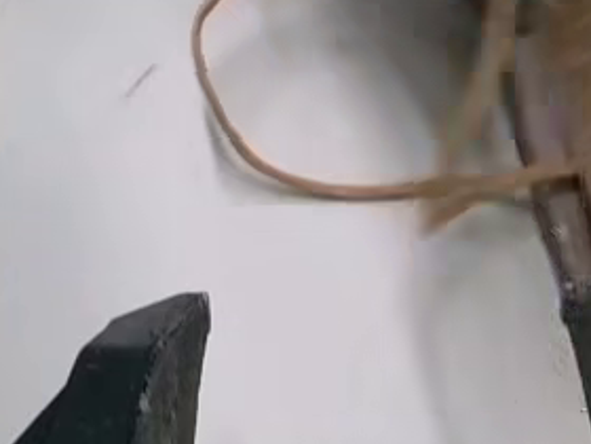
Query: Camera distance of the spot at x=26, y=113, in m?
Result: That's 0.219 metres.
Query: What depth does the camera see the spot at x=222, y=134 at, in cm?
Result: Looks like 22.3 centimetres.
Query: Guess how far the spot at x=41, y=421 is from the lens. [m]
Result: It's 0.070 metres away.
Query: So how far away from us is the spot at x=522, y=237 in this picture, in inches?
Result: 8.6 inches, roughly.
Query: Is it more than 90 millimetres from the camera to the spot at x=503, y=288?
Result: yes
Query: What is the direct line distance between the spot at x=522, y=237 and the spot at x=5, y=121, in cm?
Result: They're about 13.8 centimetres apart.
